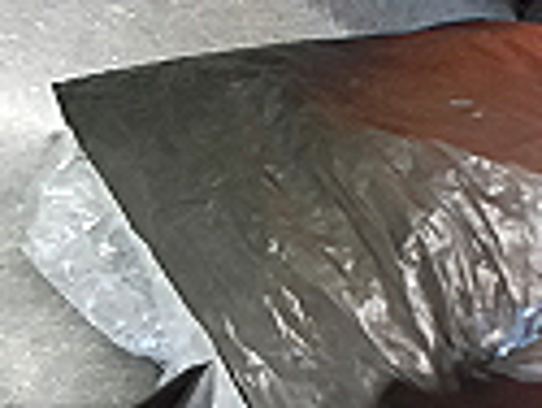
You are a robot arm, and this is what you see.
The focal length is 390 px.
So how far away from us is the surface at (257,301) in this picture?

approximately 12.1 centimeters

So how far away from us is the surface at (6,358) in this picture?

approximately 22.4 centimeters

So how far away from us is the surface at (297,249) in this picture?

approximately 12.3 centimeters

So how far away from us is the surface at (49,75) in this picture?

approximately 25.6 centimeters

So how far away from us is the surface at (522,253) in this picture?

approximately 11.4 centimeters

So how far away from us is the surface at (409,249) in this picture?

approximately 11.5 centimeters

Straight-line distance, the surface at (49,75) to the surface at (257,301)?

approximately 22.5 centimeters

